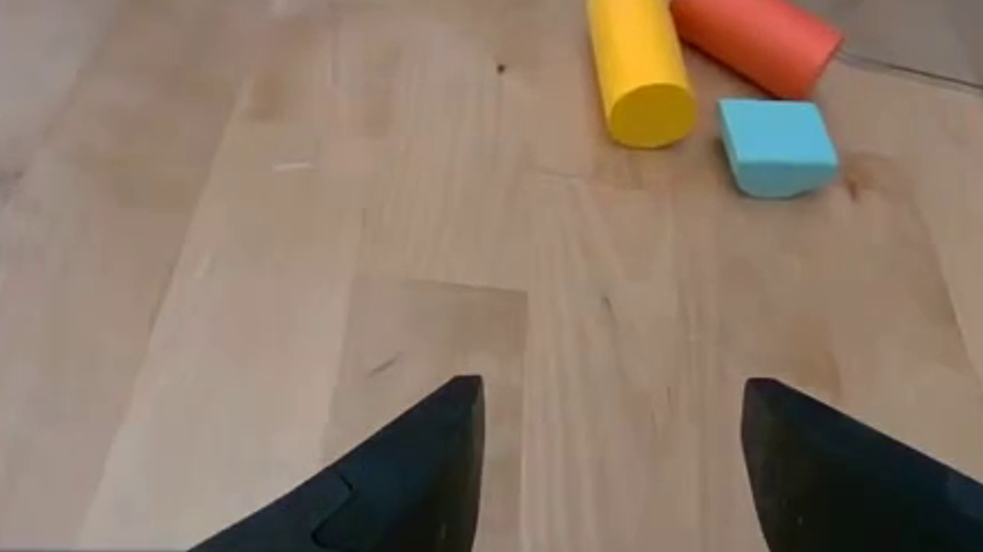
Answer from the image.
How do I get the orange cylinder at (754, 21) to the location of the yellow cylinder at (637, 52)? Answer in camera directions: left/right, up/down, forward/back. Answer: left: 0.044 m; down: 0.019 m; back: 0.024 m
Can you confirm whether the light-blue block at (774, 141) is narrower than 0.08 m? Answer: yep
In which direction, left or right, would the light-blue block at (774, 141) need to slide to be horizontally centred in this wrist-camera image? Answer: left
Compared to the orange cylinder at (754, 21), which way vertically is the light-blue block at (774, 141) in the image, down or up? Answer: down
